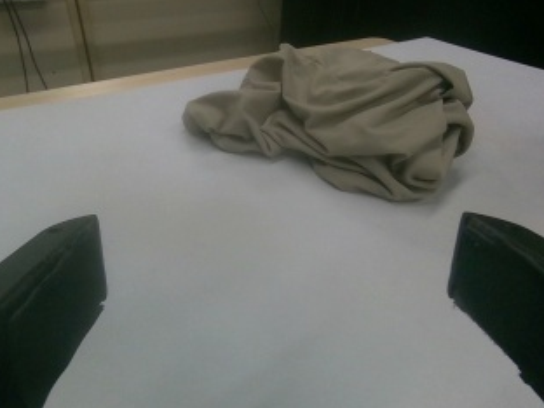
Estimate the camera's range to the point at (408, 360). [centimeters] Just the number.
18.4
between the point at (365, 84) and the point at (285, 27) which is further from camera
point at (285, 27)
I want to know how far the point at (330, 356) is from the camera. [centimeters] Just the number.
18.1
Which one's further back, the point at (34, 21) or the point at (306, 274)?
point at (34, 21)
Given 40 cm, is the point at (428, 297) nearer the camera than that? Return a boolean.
True
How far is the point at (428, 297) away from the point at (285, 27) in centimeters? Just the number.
145.2
